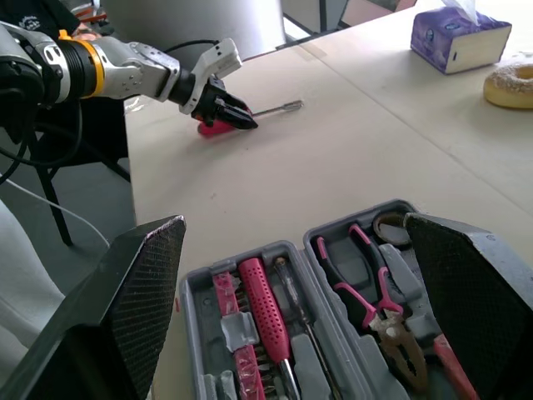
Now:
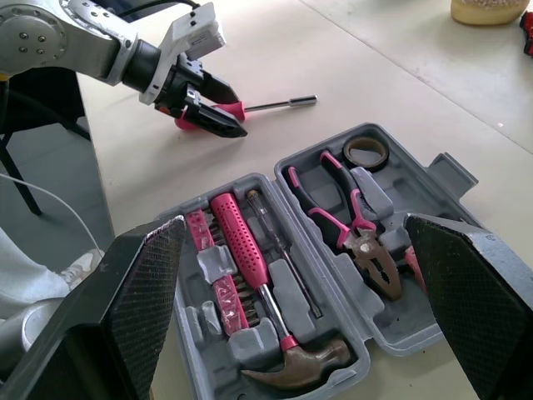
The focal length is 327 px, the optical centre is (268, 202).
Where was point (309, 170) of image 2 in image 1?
[337, 240]
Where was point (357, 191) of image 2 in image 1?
[385, 269]
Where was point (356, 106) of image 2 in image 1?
[387, 179]
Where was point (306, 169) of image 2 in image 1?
[334, 239]
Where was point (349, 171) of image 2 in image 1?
[377, 247]
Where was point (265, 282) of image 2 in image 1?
[286, 357]
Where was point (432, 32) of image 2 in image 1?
[465, 111]
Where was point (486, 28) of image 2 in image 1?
[520, 112]
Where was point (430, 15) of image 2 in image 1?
[463, 95]
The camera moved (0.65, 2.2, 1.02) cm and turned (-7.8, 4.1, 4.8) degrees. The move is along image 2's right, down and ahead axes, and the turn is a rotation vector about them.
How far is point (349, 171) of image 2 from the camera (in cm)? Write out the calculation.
Same point in image 1: (377, 247)
Lens distortion: small
Without the rotation = (377, 247) rotated by (7.8, -4.1, -4.8) degrees = (352, 194)
Parallax in y = 194 - 171 = 23 px
Pixels from centre = 194 - 202 = -8 px
Depth = (focal length * move down - pixels from centre * move ahead) / parallax = (327 * 2.2 - (-8) * 1.02) / 23 = (719.4 - (-8.16)) / 23 = 727.56 / 23 = 31.6 cm
